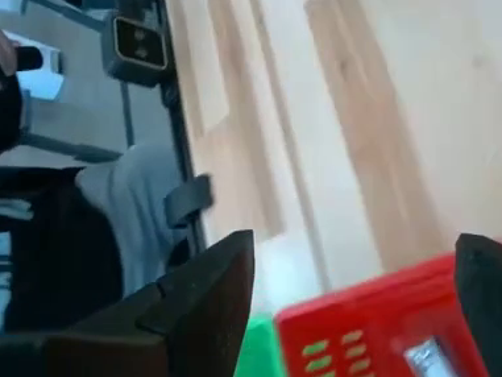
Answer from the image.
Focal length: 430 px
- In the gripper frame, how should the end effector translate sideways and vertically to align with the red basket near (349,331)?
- right 0.7 centimetres / down 9.5 centimetres
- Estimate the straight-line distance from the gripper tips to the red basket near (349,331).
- 12.3 centimetres
